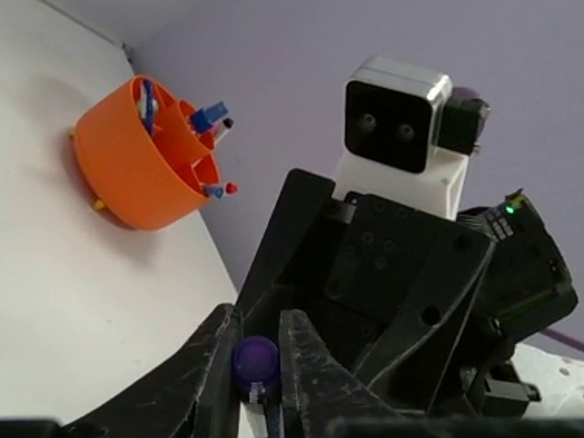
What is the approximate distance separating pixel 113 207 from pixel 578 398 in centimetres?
44.0

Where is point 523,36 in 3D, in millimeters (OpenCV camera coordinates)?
(297, -234, 788)

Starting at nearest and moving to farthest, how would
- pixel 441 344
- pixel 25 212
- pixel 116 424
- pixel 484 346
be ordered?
1. pixel 116 424
2. pixel 441 344
3. pixel 484 346
4. pixel 25 212

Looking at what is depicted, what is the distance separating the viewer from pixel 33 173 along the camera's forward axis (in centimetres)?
53.8

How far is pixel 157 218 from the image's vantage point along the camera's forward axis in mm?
618

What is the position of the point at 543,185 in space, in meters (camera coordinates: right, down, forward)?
(0.316, -0.041, 0.763)

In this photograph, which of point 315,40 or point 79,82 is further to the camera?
point 315,40

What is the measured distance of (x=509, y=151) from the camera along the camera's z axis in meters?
0.78

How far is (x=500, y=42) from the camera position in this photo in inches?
31.36

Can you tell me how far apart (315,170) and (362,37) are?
0.20 metres

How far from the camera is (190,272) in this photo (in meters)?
0.72

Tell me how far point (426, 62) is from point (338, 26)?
13.8 centimetres

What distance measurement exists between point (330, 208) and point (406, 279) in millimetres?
47

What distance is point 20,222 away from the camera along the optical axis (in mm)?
485

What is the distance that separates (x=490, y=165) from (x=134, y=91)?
0.46 m

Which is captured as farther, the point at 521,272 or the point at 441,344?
the point at 521,272

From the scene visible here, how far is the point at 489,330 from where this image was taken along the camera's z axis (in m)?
0.32

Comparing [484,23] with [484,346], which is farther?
[484,23]

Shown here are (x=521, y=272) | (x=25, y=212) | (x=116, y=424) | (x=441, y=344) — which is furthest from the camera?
(x=25, y=212)

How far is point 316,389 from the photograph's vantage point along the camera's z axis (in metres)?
0.09

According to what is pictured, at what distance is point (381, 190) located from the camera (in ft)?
0.90

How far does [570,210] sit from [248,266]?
43.7cm

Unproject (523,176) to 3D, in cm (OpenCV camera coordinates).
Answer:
(29.4, -5.3, 77.2)
